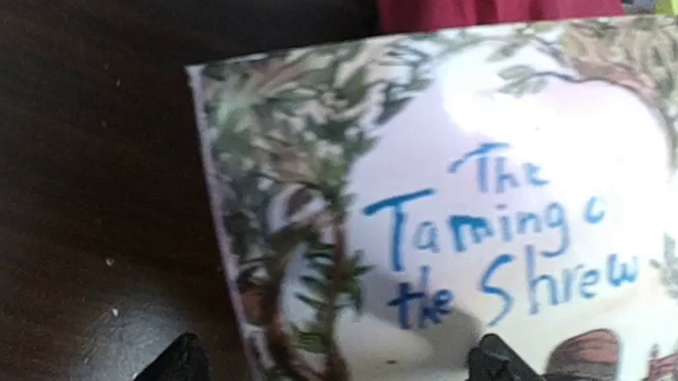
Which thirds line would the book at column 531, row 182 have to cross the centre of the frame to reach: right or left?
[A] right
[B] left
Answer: B
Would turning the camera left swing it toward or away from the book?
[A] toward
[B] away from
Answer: B
